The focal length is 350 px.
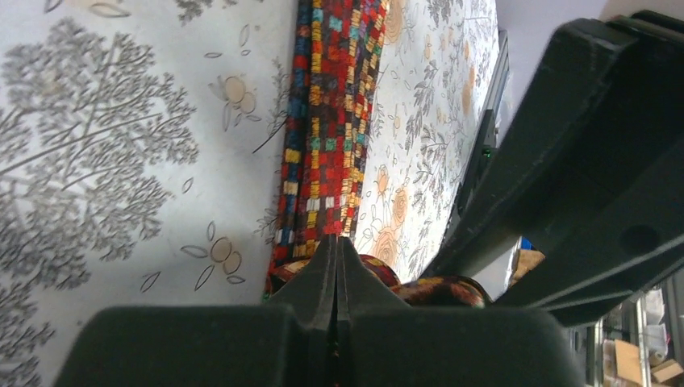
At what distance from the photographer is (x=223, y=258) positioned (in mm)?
132

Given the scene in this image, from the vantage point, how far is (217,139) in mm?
126

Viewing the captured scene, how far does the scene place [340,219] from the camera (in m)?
0.18

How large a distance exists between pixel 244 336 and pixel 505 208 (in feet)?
0.37

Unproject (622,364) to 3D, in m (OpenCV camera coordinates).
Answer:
(2.316, 1.388, 2.853)

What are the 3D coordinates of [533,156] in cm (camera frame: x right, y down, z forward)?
(6.5, -1.4, 11.8)

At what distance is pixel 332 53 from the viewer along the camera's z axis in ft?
0.55

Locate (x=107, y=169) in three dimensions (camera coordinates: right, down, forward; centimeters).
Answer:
(-6.6, -0.8, 9.6)

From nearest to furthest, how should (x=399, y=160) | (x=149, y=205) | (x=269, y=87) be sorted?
1. (x=149, y=205)
2. (x=269, y=87)
3. (x=399, y=160)

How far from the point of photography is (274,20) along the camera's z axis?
146 millimetres

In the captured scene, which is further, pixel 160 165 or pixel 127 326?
pixel 160 165

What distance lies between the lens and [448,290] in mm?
118

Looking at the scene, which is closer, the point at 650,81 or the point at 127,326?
the point at 127,326

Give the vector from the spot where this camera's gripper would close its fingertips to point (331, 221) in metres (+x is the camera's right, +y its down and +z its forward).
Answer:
(-0.004, -0.006, 0.028)

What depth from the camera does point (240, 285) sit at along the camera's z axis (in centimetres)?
14.0

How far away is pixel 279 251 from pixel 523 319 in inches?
5.15

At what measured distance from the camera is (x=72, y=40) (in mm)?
87

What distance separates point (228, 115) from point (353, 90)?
8.0 cm

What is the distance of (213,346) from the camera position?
0.03 metres

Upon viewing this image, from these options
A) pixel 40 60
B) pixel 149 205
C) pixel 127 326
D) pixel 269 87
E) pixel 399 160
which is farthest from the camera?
pixel 399 160

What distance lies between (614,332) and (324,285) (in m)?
3.96

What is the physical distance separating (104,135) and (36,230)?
1.14 inches

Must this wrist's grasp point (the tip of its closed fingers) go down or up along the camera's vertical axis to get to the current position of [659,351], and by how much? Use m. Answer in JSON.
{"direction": "down", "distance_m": 1.256}

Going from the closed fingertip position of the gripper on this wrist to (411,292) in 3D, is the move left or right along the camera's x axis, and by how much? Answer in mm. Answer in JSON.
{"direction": "right", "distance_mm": 26}

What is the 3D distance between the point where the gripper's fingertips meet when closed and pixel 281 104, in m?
0.07

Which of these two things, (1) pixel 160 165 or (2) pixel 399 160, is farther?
(2) pixel 399 160

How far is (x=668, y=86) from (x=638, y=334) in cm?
392.9
